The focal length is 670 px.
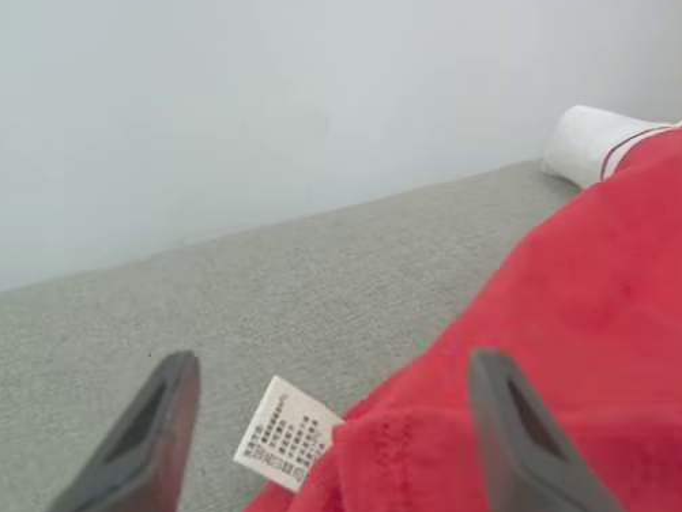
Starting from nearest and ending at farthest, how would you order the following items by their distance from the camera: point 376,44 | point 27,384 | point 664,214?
point 27,384 < point 664,214 < point 376,44

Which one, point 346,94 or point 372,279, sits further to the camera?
point 346,94

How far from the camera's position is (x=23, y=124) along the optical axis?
0.437 metres

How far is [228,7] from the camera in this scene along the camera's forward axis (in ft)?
1.535

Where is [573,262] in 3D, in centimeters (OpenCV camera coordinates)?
(9.0, 0.3, 25.7)

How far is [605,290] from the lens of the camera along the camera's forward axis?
25.9 cm

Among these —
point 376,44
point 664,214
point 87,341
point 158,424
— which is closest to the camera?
point 158,424

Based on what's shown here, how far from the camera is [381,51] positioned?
0.528 meters

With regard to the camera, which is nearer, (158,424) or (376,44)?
(158,424)

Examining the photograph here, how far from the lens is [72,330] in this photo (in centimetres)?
28.3

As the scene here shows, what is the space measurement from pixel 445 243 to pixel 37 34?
0.940 ft

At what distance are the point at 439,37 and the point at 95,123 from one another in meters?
0.271

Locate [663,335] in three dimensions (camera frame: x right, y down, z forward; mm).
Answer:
(122, 30, 247)

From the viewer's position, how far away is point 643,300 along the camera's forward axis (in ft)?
0.875

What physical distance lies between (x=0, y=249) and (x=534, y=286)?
37.6cm

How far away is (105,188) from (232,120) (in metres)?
0.104

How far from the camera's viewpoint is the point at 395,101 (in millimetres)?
549

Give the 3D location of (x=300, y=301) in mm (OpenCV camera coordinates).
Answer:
(-18, 21, 294)

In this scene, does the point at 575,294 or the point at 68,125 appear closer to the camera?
the point at 575,294

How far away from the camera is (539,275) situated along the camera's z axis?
0.802ft

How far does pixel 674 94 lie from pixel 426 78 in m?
0.291

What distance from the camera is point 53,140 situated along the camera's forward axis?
0.448m

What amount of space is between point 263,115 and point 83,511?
454 mm
